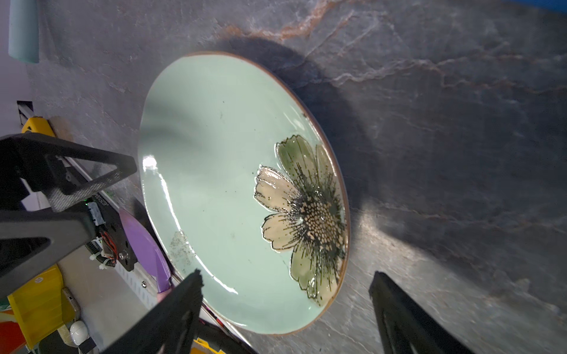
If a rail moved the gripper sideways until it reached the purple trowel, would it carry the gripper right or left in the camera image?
left
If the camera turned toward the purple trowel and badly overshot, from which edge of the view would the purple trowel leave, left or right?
right
